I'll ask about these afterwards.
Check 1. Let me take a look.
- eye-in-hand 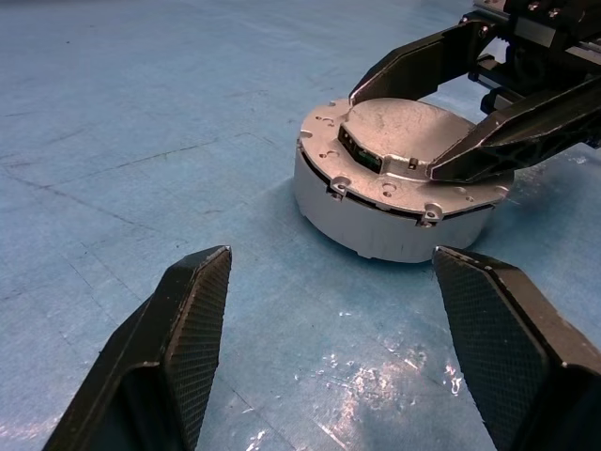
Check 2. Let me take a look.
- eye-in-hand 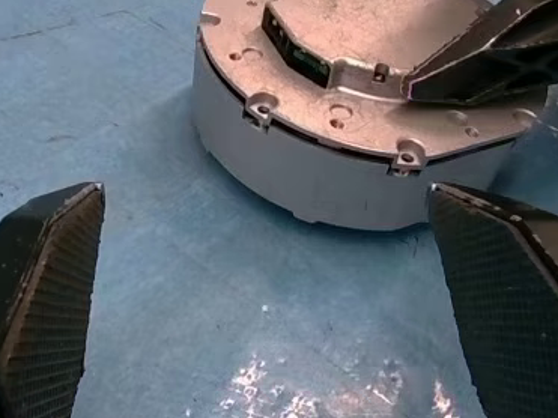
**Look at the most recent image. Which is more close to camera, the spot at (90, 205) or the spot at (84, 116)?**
the spot at (90, 205)

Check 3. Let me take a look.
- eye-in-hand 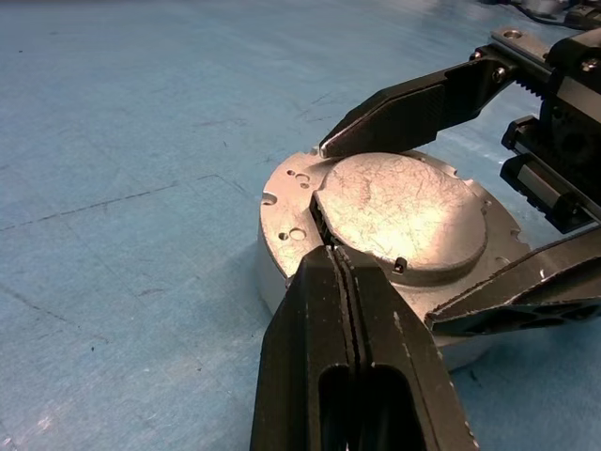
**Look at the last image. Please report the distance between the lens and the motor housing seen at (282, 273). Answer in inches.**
4.2 inches

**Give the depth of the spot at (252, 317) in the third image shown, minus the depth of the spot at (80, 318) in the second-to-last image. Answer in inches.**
1.6 inches

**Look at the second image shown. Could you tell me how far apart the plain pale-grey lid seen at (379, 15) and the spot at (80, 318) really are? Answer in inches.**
4.3 inches

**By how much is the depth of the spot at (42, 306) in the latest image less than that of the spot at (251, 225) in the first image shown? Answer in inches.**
1.9 inches

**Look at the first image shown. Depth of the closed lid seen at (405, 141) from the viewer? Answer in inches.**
6.0 inches

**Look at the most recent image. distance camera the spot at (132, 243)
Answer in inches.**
5.9 inches

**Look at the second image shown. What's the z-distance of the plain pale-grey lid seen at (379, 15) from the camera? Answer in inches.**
6.1 inches

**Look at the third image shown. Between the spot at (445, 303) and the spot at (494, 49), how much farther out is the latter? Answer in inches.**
1.8 inches

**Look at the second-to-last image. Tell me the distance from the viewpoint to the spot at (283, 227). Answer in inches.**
6.4 inches

